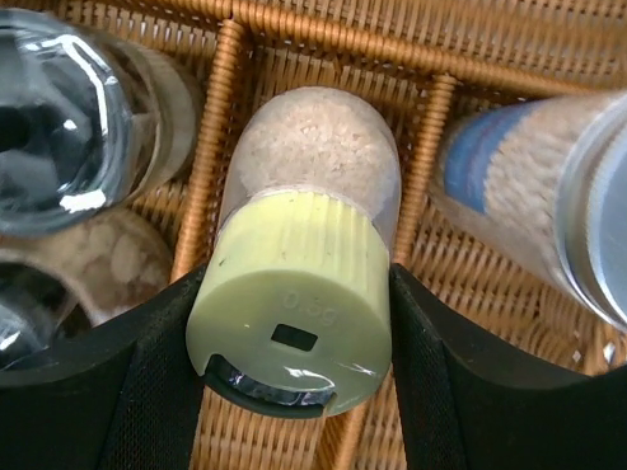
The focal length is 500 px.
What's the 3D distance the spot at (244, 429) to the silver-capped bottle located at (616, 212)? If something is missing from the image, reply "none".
23.6 cm
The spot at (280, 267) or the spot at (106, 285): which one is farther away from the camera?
the spot at (106, 285)
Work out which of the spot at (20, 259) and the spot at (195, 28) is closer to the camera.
the spot at (20, 259)
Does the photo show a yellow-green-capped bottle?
yep
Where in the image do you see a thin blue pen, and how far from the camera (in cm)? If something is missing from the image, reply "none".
none
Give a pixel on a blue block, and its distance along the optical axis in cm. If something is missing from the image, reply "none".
none
